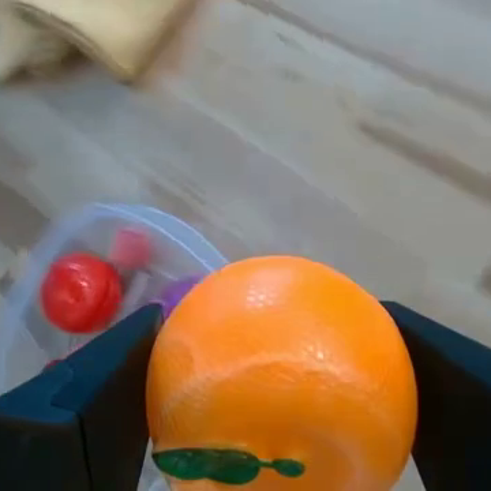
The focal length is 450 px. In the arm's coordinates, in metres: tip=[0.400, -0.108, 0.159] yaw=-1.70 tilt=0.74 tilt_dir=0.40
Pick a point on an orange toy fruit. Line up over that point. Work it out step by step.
Orange toy fruit: at (281, 368)
Going straight down, the gripper lands at: (276, 323)
Offset right in the image ~ 0.013 m
Offset up in the image ~ -0.011 m
Image right, in the arm's axes = (cos(yaw), sin(yaw)) = (cos(-1.70), sin(-1.70)) = (-0.129, -0.992)
Image up, in the arm's axes = (-sin(yaw), cos(yaw)) = (0.992, -0.129)
Move = offset right * image right + offset up * image up = 0.013 * (-0.129, -0.992) + (-0.011) * (0.992, -0.129) = (-0.013, -0.011) m
Goal = tip + move = (0.400, -0.108) + (-0.013, -0.011) = (0.387, -0.119) m
Length of the move = sqrt((-0.013)**2 + (-0.011)**2) = 0.017 m
Lined up before the move (within 0.02 m)? 0.017 < 0.02, so yes
